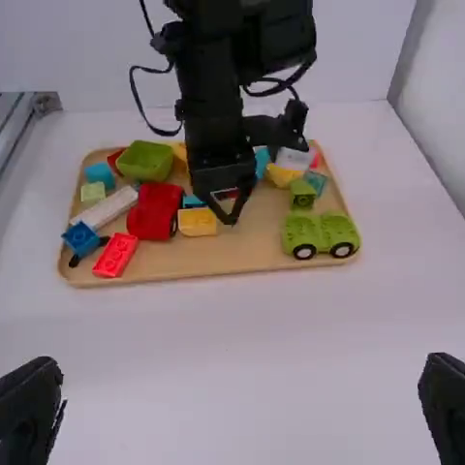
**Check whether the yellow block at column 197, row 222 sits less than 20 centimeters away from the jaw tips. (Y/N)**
N

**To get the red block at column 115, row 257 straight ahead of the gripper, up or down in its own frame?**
down

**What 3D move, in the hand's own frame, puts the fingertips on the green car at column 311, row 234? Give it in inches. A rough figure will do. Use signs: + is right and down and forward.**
(3, 5, 14)

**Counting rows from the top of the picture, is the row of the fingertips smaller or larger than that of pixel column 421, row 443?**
smaller

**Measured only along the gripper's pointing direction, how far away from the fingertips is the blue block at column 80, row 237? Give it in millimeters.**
348

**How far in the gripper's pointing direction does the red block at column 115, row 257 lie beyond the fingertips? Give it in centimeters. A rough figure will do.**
34

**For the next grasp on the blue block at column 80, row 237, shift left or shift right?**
left

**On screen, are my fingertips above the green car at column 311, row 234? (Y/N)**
N

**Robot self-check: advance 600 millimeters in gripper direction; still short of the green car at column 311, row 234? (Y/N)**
N

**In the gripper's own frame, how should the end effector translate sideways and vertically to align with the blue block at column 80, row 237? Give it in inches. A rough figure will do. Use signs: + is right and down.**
(-8, 5)

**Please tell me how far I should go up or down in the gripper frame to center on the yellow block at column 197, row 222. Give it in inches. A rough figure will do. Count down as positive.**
5

